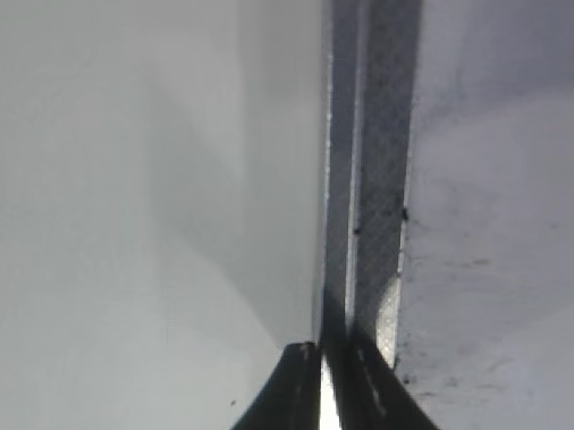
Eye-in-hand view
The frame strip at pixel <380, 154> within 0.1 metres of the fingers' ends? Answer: Yep
